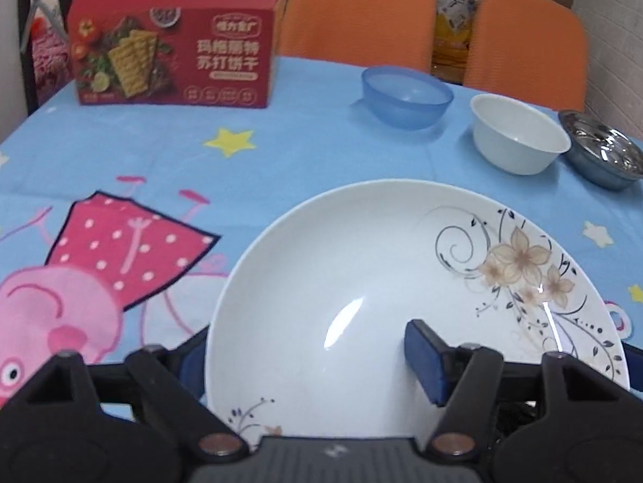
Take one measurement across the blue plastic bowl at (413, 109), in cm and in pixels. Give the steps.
Physical size ~ 8.3 cm
Opposite edges: (363, 88), (446, 109)
Apparent size = sqrt((446 - 363)**2 + (109 - 88)**2) = 86 px
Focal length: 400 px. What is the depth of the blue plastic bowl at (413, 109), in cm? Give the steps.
Distance from the camera = focal length * physical size / apparent size = 400 * 8.3 / 86 = 38.6 cm
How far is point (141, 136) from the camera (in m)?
0.33
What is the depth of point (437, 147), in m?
0.38
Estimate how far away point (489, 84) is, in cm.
89.0
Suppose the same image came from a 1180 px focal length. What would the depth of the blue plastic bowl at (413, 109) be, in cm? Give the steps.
Distance from the camera = focal length * physical size / apparent size = 1180 * 8.3 / 86 = 113.9 cm
